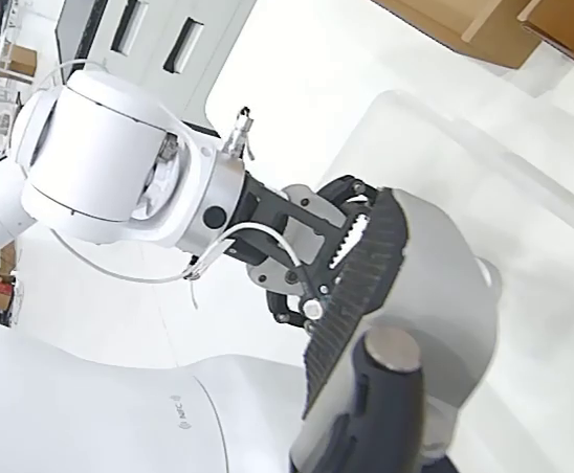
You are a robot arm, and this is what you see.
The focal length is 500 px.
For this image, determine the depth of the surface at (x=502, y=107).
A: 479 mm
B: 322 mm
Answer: A: 479 mm
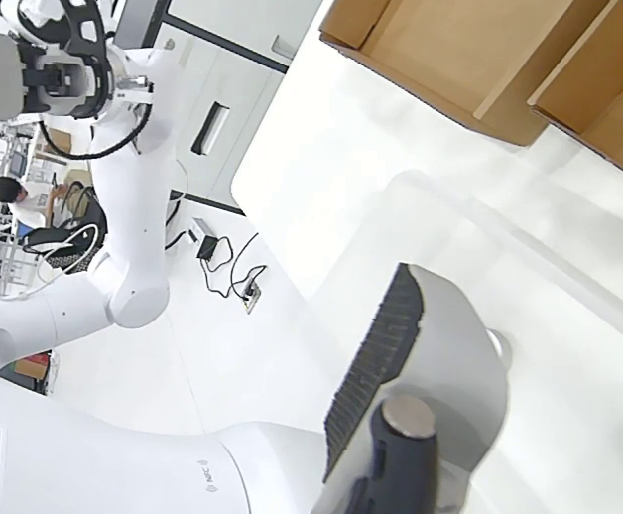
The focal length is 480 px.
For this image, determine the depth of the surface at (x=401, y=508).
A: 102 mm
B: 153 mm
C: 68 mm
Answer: C: 68 mm
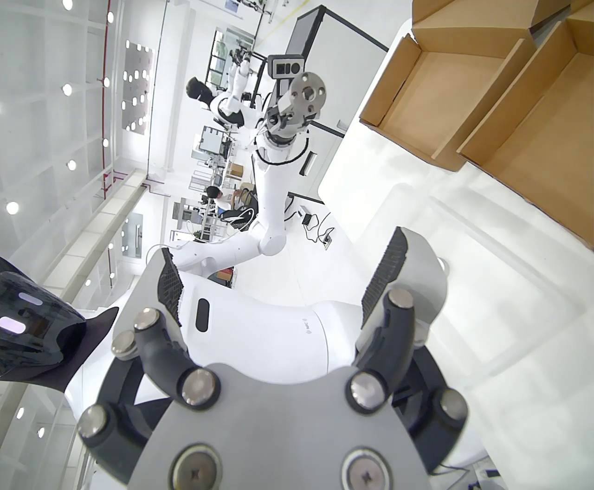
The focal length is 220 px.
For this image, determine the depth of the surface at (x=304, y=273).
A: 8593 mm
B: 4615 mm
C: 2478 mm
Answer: C: 2478 mm
